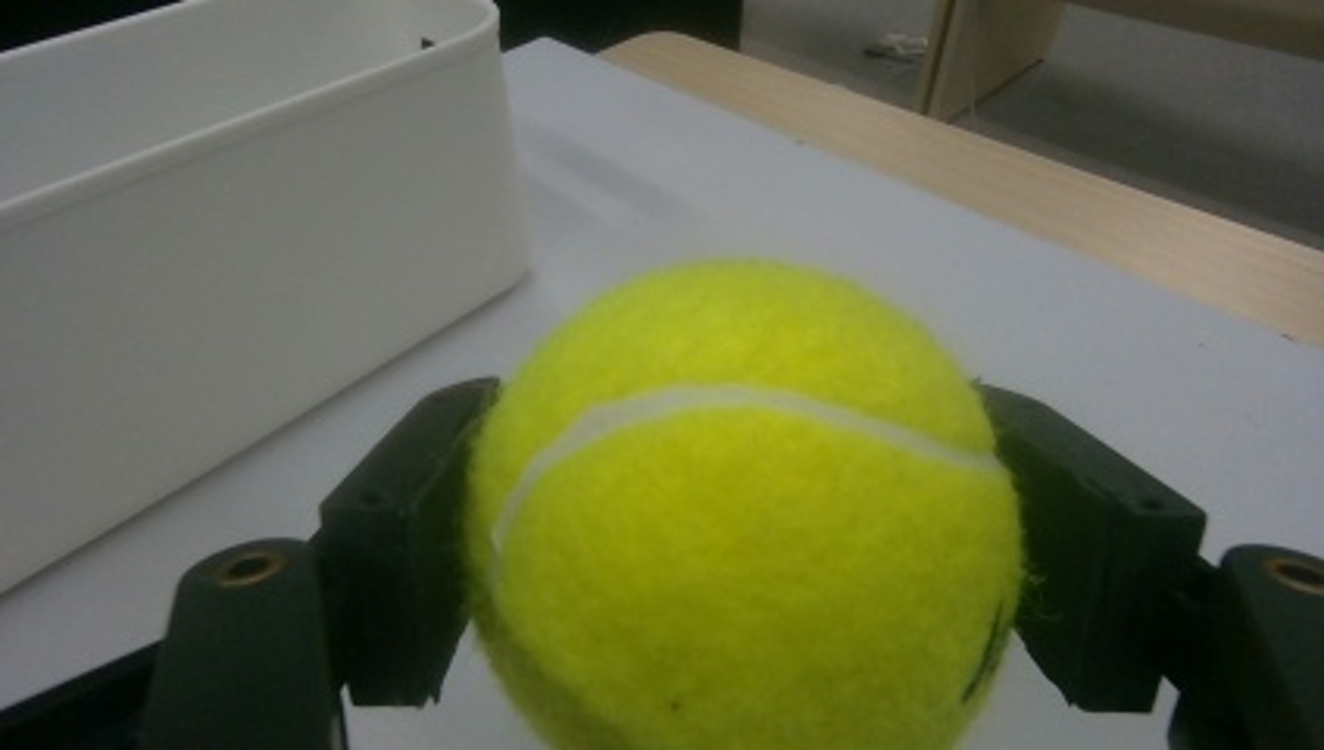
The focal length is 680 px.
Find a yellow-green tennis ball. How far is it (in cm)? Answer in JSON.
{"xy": [741, 539], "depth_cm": 4.9}
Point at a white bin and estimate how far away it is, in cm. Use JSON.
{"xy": [263, 217], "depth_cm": 17.3}
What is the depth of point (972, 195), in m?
0.326
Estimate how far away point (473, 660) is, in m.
0.166
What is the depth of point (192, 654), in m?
0.051
